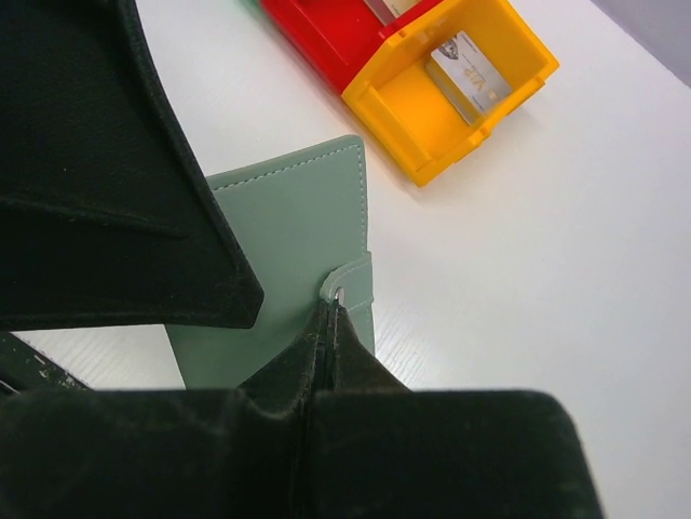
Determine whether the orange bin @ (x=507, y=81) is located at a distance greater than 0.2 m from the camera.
yes

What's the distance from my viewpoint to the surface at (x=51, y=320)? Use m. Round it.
0.09 m from the camera.

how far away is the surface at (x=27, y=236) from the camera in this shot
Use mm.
I'd say 82 mm.

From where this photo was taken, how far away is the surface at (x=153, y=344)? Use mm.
Estimated at 357 mm.

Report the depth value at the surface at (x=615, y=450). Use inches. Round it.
Close to 17 in.

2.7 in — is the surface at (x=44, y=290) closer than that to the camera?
no

